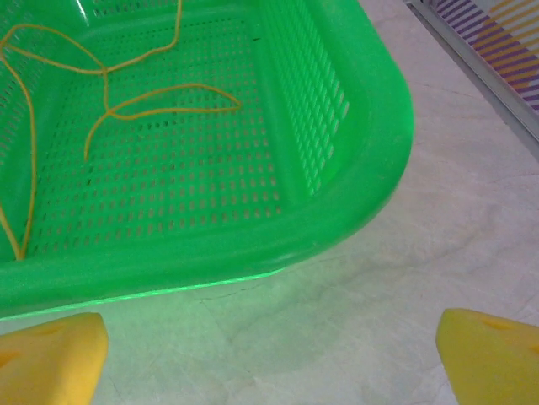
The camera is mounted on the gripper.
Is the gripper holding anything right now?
No, its fingers are apart with nothing between them.
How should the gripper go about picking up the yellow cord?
Pinch one loose strand gently and lift slowly so it doesn't snag on the basket.
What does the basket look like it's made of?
Plastic
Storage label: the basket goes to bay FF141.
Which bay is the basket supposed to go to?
Bay FF141
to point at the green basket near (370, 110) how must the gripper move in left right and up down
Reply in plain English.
3.4 centimetres to the right and 5.1 centimetres up, then it's aligned.
